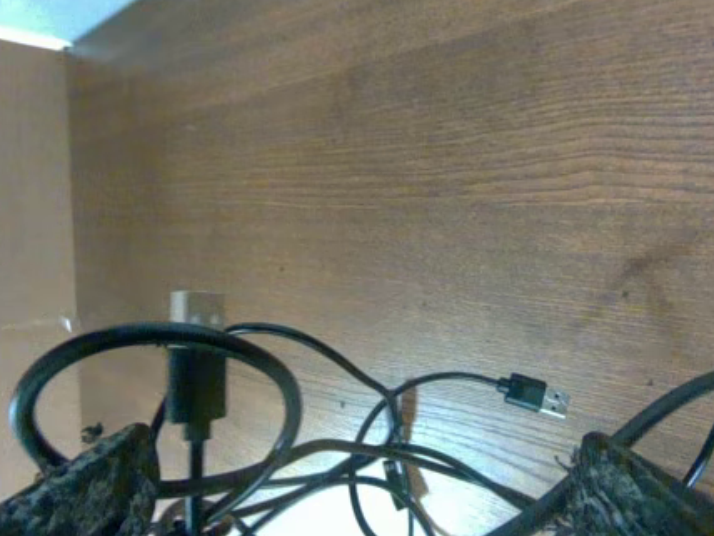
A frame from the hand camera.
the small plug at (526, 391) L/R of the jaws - Right
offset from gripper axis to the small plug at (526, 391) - Right: 9 cm, down: 13 cm
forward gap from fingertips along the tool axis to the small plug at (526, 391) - 19 cm
